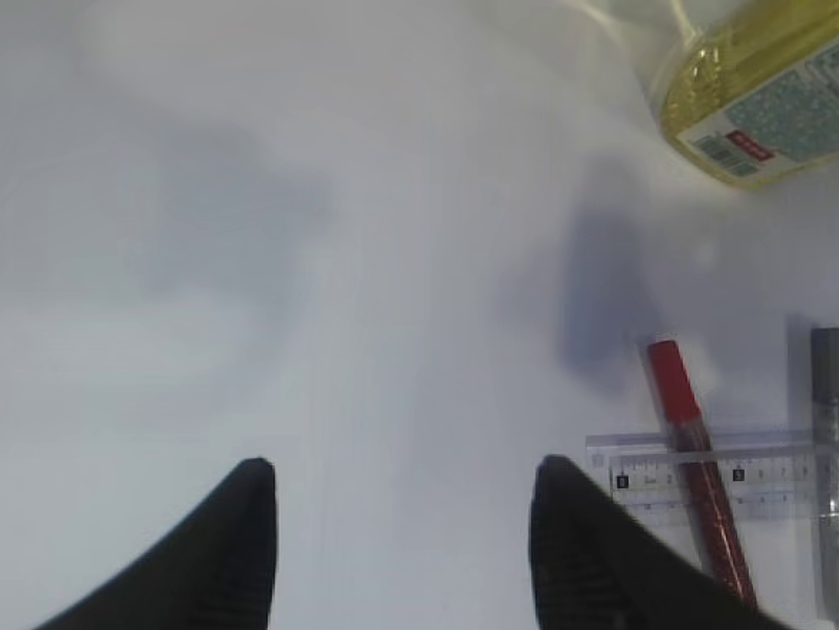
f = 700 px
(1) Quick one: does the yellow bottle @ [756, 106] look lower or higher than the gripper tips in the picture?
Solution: In the picture, the yellow bottle @ [756, 106] appears higher than the gripper tips.
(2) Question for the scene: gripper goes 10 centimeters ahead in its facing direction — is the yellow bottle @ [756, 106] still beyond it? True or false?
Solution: True
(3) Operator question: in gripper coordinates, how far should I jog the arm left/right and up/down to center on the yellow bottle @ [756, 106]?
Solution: Move 12.5 centimeters right and 5.3 centimeters up.
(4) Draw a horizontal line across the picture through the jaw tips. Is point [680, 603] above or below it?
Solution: Point [680, 603] appears below the jaw tips in the picture.
